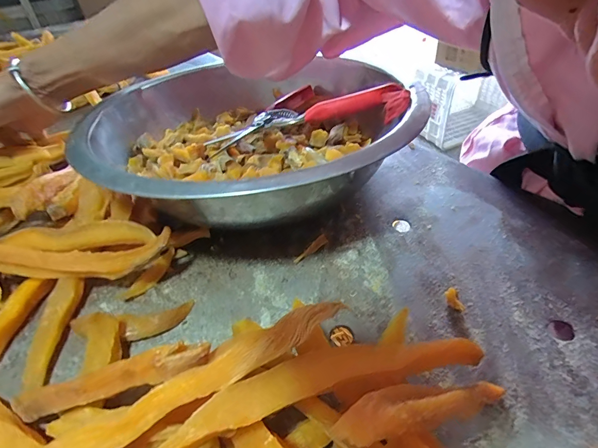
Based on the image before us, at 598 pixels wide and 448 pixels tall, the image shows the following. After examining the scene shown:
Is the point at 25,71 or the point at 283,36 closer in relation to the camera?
the point at 283,36

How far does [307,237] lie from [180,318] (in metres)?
0.113

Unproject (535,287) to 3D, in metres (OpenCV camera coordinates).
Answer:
(0.159, 0.042, 0.236)

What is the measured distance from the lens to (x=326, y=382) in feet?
0.481

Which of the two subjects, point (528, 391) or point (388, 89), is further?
point (388, 89)

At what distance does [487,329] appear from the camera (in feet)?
0.713

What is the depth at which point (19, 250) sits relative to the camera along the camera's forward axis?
9.75 inches

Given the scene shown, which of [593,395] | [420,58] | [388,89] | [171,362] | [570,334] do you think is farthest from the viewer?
[420,58]

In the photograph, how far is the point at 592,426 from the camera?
0.174 meters

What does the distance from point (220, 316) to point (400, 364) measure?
0.413 feet

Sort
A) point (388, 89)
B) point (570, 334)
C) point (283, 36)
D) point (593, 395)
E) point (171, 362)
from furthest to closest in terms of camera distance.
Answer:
point (388, 89)
point (283, 36)
point (570, 334)
point (593, 395)
point (171, 362)

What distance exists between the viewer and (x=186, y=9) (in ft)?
0.953

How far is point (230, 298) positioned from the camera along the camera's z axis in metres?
0.247

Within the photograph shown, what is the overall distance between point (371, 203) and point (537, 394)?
177 mm

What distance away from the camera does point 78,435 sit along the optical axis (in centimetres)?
13.7

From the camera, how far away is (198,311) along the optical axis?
0.788 ft

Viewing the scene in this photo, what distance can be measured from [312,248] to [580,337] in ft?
0.578

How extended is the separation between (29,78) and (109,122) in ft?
0.282

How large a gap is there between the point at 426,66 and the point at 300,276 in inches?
75.07

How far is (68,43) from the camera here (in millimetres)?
317

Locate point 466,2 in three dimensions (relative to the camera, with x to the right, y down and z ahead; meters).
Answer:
(0.110, -0.145, 0.230)

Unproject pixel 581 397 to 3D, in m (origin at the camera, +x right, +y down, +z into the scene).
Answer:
(0.148, 0.091, 0.185)

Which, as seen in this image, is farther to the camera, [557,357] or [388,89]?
[388,89]
